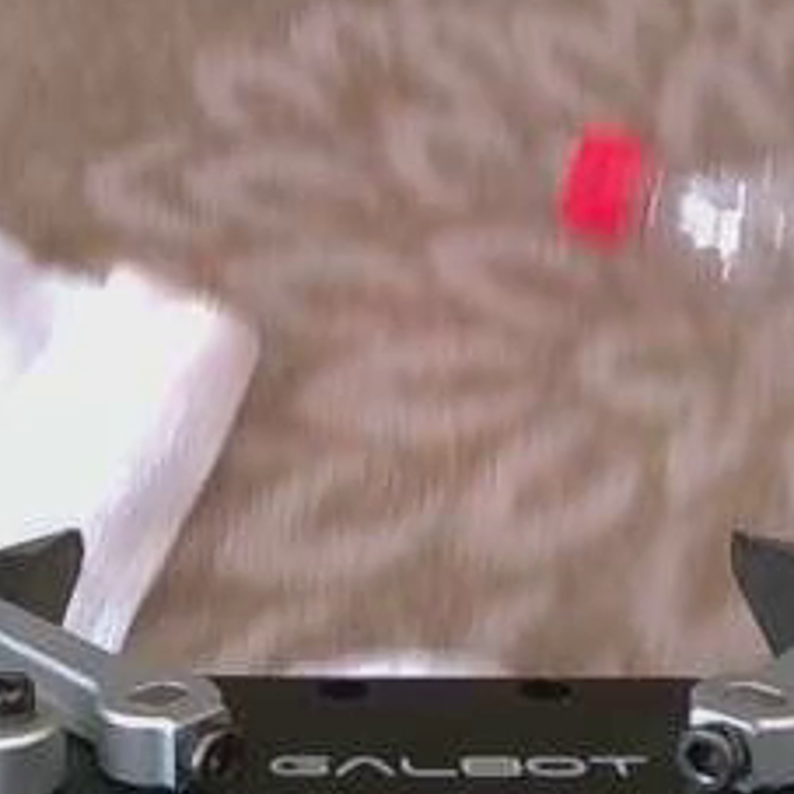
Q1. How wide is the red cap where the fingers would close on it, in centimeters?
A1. 2.4 cm

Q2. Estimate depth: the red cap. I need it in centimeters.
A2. 38.2 cm

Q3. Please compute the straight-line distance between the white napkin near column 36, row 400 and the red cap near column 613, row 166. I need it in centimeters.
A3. 17.4 cm

